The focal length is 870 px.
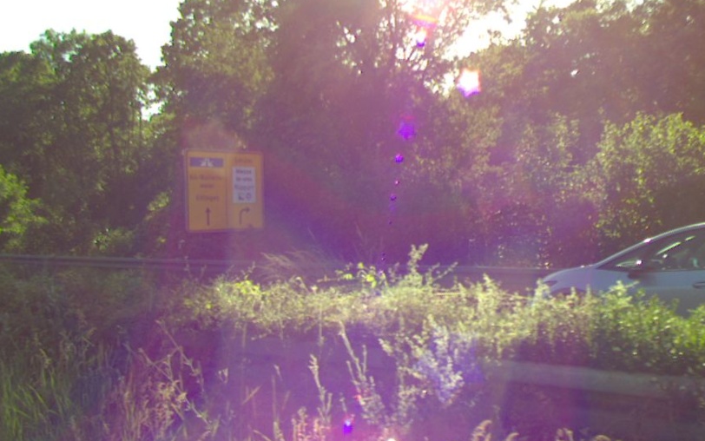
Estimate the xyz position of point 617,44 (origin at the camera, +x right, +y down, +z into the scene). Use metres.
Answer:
(12.41, -7.96, 40.19)

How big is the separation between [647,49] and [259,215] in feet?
74.5

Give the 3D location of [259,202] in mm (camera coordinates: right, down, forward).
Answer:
(-2744, -508, 25663)

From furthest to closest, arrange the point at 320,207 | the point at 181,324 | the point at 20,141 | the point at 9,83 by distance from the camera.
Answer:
1. the point at 9,83
2. the point at 20,141
3. the point at 320,207
4. the point at 181,324

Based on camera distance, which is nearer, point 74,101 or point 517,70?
point 517,70

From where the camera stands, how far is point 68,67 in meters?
73.0

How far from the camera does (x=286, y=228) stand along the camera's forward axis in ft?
86.3

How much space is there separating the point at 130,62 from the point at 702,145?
69.0 meters

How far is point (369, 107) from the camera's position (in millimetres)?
34512

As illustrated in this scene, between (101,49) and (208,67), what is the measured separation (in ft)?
101

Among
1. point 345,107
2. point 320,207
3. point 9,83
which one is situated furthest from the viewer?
point 9,83

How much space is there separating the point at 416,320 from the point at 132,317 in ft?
7.85

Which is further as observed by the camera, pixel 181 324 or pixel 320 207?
pixel 320 207

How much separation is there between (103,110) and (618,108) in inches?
2053

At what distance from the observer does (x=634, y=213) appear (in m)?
19.6

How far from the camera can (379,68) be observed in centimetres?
3922

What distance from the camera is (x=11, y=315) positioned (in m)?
7.34

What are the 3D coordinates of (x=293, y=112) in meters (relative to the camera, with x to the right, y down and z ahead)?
(-2.09, -3.75, 31.08)

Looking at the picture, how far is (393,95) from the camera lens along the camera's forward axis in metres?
33.4

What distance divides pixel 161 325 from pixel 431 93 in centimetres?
3329

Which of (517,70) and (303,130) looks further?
(517,70)

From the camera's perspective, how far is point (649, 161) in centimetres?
1960

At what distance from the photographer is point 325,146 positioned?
1227 inches
